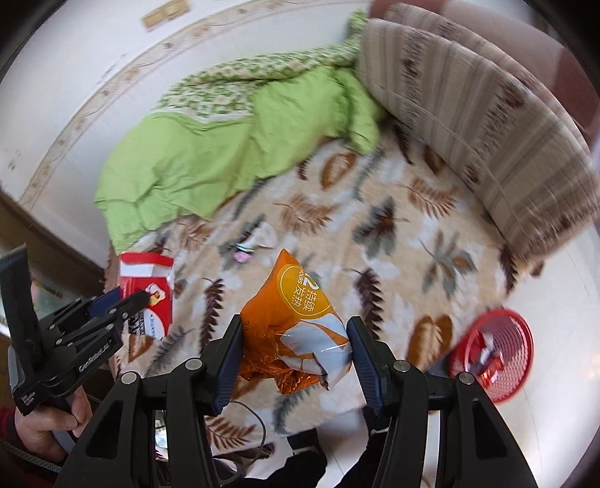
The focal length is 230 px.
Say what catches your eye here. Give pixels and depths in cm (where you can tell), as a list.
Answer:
- red basket (497, 355)
- orange pouch (296, 323): 10.4 cm

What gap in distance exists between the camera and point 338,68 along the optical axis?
1.954 feet

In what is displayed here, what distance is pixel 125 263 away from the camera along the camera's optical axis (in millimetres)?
192

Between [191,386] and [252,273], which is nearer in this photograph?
[191,386]

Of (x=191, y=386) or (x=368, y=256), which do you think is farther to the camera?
(x=368, y=256)

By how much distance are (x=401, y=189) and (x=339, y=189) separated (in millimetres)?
174

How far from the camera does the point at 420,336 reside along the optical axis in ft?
1.28

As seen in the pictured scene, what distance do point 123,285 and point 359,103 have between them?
2.461ft

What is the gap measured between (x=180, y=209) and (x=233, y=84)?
0.48 m

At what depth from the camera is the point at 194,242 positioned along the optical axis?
65.6cm

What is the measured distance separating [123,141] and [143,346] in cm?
70.1

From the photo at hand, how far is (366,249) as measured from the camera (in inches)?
19.98

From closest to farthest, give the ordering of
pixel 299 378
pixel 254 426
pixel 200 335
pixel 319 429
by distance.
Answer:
pixel 299 378 < pixel 254 426 < pixel 200 335 < pixel 319 429

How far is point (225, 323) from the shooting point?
50.9cm

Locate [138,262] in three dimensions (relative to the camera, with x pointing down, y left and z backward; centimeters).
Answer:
(0.4, 16.2, -19.9)

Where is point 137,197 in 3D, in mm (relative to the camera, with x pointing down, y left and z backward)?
(-194, 503, -585)

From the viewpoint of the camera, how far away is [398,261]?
0.47m

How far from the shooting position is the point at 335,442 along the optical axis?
63.7cm
